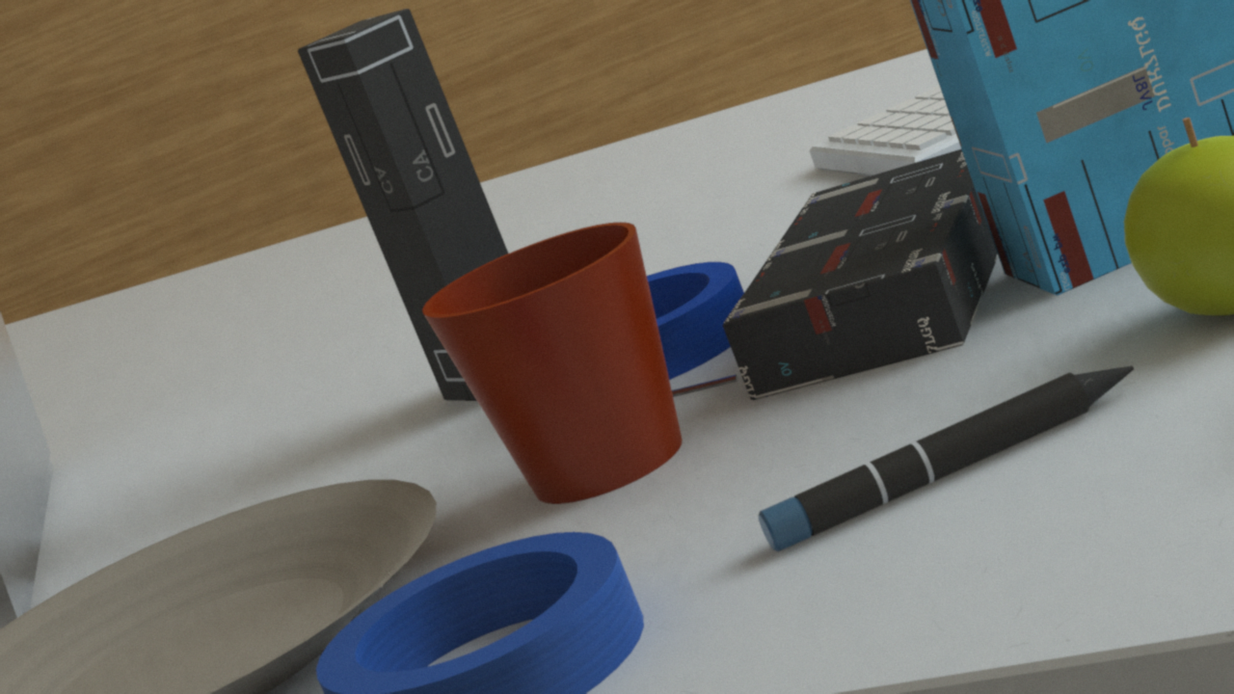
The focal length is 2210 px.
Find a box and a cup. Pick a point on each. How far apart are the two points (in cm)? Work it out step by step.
Box: at (406, 166), depth: about 99.6 cm
Cup: at (566, 360), depth: about 81.4 cm
Offset in the image plane: about 11.6 cm
Depth offset = 99.6 - 81.4 = 18.2 cm
Total distance = sqrt(offset in the image plane^2 + depth offset^2) = sqrt(11.6^2 + 18.2^2) = 21.6 cm
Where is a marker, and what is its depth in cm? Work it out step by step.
Position in the image: (934, 456)
Edge pixels: (763, 533), (1133, 367)
Span in pixels = sqrt((1133 - 763)^2 + (533 - 367)^2) = 406 px
Real span: about 13.6 cm
Distance = focal length * real span / span in pixels = 2210 * 13.6 / 406 = 74.0 cm
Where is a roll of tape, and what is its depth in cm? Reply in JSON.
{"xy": [489, 605], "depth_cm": 74.1}
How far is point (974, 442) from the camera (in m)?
0.72
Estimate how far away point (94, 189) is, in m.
3.66
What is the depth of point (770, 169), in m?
1.28
